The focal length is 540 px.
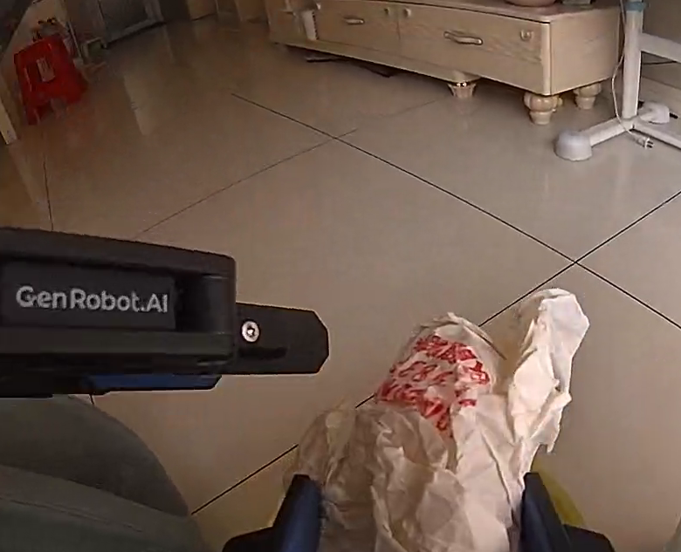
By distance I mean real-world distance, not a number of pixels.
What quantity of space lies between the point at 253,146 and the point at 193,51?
191.3 cm

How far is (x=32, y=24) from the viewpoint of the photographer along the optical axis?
12.356 feet

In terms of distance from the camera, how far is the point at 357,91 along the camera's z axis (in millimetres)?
1709

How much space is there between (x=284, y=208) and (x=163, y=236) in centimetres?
29.3

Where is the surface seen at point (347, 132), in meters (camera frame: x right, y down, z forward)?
(0.011, -0.392, 1.439)

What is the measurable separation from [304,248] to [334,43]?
1233mm

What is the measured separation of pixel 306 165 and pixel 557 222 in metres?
0.640

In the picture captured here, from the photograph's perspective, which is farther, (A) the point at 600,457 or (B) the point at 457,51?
(B) the point at 457,51

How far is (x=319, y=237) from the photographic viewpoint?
1054 millimetres

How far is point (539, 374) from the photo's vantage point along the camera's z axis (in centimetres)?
12.1

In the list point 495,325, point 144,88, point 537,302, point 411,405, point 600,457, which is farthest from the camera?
point 144,88

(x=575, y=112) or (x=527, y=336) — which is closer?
(x=527, y=336)

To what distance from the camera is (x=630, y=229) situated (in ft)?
2.936

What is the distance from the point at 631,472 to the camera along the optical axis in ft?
1.763

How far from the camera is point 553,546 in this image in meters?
0.082

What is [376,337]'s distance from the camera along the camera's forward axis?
31.56 inches

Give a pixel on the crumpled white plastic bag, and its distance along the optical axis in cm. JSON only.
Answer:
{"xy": [443, 470], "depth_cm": 10.0}

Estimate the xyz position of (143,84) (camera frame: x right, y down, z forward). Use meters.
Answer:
(-1.067, -1.046, 2.626)
